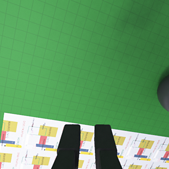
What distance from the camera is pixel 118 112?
0.767ft

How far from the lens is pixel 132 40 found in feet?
0.651

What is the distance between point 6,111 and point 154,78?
0.667 feet

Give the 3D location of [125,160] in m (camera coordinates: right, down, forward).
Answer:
(0.070, 0.130, 0.270)

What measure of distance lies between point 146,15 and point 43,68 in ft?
0.459

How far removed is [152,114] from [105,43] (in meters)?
0.135

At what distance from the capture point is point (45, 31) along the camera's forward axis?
0.597 ft

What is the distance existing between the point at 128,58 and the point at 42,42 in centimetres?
10.9

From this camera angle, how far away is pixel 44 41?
0.608 feet

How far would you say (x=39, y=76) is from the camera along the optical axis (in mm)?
199

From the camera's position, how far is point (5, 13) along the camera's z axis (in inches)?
6.72

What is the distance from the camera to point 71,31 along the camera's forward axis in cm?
18.5

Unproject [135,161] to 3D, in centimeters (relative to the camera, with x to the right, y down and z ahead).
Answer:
(8.9, 13.5, 27.5)

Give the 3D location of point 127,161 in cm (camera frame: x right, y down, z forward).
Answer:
(7.4, 13.3, 27.2)

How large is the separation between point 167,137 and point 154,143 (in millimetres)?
23

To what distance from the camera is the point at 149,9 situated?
0.615 ft

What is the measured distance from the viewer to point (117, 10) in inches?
7.22
